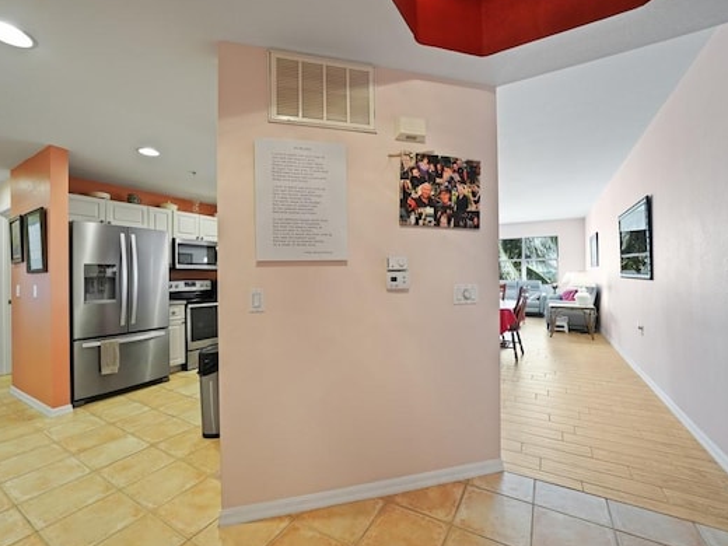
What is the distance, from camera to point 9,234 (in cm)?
384

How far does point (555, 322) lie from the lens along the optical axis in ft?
19.8

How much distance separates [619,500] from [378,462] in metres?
1.26

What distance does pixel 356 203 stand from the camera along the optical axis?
1.78 meters

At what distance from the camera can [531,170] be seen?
4632 mm

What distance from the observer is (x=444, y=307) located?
1918 mm

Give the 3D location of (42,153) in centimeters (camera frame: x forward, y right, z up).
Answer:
(299, -290, 108)

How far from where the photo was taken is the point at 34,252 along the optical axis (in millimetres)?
3038

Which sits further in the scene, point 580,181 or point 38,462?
point 580,181

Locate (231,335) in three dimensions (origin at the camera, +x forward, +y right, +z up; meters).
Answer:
(1.61, -0.65, -0.31)

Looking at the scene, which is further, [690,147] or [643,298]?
[643,298]

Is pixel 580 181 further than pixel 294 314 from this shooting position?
Yes

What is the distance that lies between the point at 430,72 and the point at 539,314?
306 inches

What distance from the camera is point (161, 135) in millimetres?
2720

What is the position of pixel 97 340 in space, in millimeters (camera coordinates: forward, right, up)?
(3155, -2566, -656)

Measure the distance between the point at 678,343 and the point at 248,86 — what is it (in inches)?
139

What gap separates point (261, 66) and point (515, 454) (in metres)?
2.76

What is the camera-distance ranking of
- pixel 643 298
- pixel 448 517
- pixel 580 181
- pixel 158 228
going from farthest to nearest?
pixel 580 181 > pixel 158 228 > pixel 643 298 > pixel 448 517

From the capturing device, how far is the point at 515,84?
8.43 feet

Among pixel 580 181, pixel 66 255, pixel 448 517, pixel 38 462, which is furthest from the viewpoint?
pixel 580 181

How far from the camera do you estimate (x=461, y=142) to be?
6.47 ft

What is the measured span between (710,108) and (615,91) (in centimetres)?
73

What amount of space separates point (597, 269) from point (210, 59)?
700cm
